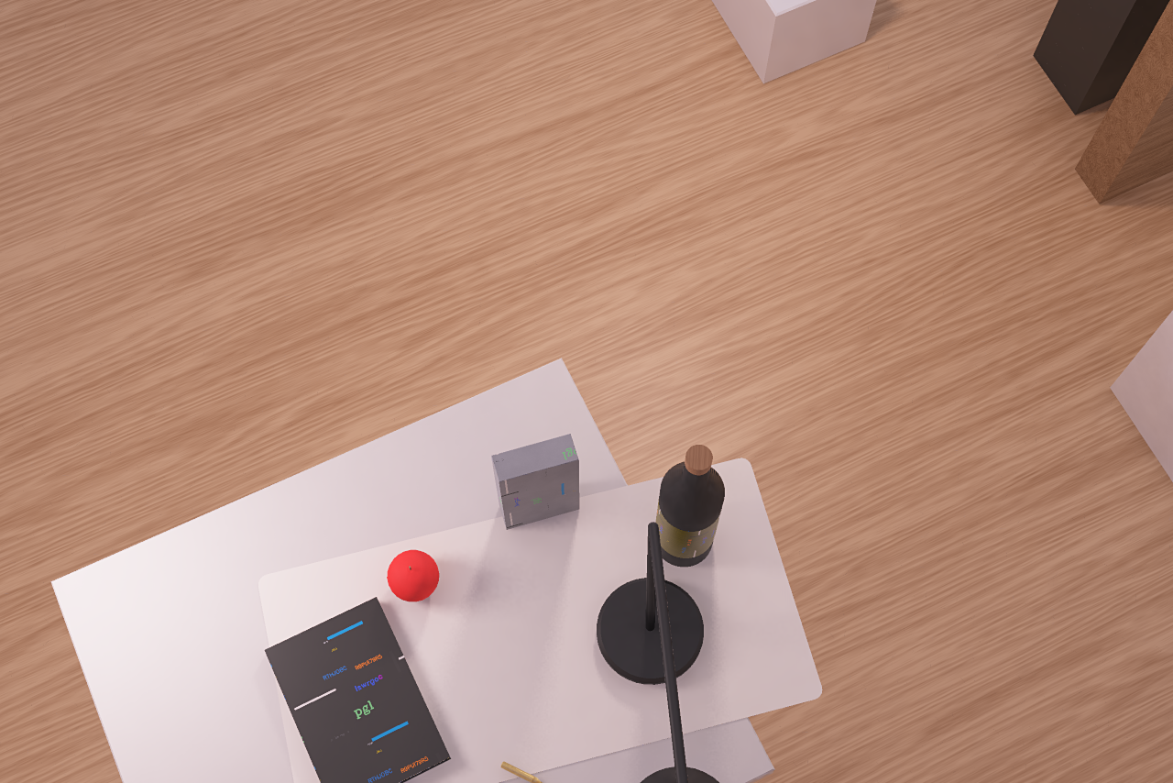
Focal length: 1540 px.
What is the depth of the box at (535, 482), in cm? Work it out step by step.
Real span ~ 10.1 cm
Opposite edges: (497, 493), (579, 470)
Span in the image = sqrt((579 - 497)**2 + (493 - 470)**2) = 85 px
Depth = focal length * real span / span in the image = 1540 * 10.1 / 85 = 183.0 cm
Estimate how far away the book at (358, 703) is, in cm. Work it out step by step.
Real span ~ 15.1 cm
Opposite edges: (299, 731), (414, 678)
Span in the image = sqrt((414 - 299)**2 + (731 - 678)**2) = 127 px
Depth = focal length * real span / span in the image = 1540 * 15.1 / 127 = 183.1 cm
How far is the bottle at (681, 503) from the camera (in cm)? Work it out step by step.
Real span ~ 7.2 cm
Opposite edges: (659, 498), (719, 513)
Span in the image = sqrt((719 - 659)**2 + (513 - 498)**2) = 62 px
Depth = focal length * real span / span in the image = 1540 * 7.2 / 62 = 178.8 cm
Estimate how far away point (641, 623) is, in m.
1.906
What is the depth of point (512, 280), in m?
2.983
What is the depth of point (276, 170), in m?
3.077
